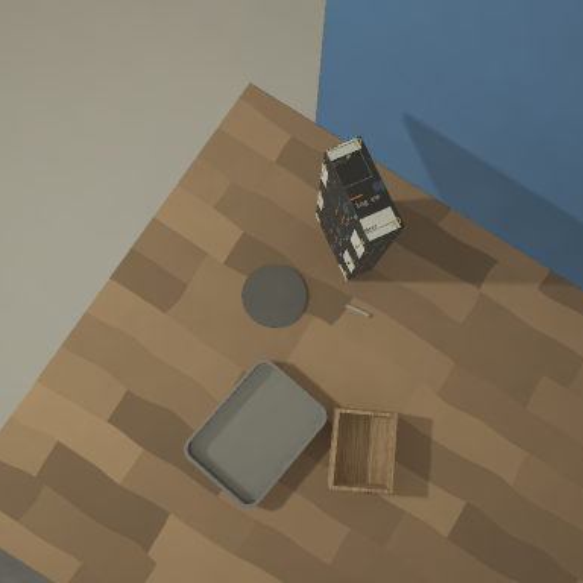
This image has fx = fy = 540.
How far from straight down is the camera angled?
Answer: 8°.
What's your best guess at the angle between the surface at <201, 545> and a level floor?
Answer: 0°.
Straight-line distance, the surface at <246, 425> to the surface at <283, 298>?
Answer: 7.4in.
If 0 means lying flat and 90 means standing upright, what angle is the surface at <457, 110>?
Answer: 90°.
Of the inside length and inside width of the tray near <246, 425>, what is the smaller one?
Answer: 4.7in.
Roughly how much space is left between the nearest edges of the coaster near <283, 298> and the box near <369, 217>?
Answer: 2.3in.
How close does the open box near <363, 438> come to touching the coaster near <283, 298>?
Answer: 5.3in.
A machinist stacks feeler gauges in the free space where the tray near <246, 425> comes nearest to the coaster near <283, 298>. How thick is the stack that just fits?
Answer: 1.8in.
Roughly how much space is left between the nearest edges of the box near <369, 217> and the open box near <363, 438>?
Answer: 7.2in.
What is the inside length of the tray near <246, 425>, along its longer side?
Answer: 6.3in.
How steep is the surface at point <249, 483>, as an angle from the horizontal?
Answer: 0°.
